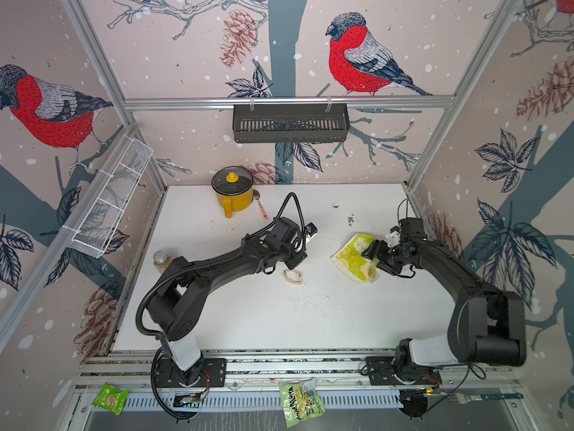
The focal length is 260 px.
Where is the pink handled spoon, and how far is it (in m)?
(256, 194), 1.187 m
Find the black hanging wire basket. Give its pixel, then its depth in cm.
(288, 124), 106.2 cm
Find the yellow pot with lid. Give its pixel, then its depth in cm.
(233, 185), 110.4 cm
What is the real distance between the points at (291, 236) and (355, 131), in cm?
60.1
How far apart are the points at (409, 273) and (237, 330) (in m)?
0.561
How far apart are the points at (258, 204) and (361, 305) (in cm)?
57.0
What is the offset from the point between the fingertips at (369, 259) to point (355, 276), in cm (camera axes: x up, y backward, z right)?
-5.8, -0.4, -4.6
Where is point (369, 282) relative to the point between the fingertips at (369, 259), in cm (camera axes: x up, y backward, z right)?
-8.6, -2.3, 0.9
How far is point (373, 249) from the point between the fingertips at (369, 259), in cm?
9.4
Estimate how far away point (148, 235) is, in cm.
112.1
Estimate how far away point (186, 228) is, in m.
1.084
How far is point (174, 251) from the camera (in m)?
1.000
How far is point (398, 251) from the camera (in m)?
0.757
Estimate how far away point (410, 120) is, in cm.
102.9
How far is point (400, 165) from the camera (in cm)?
119.6
